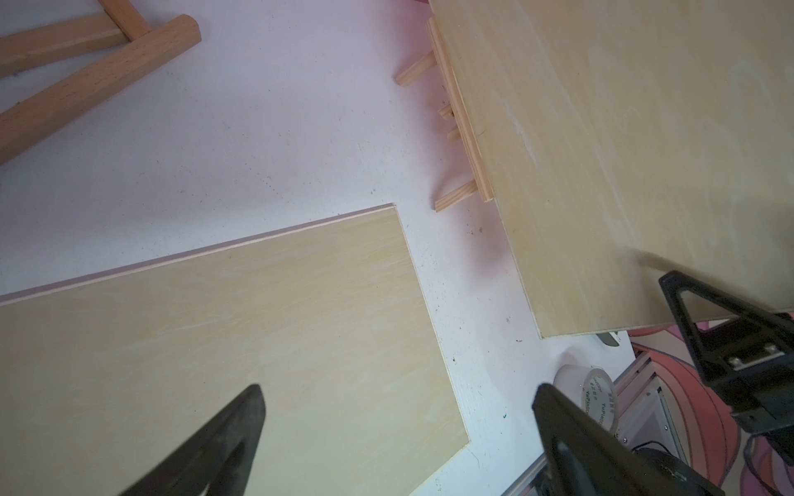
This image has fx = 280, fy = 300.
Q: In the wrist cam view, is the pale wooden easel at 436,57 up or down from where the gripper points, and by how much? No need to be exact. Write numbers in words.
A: up by one hundred twenty-nine millimetres
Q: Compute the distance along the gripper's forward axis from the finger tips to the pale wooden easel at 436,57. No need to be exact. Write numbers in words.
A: three hundred seventy-three millimetres
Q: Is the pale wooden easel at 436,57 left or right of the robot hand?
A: right
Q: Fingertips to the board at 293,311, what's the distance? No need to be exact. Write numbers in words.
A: two hundred twenty-one millimetres
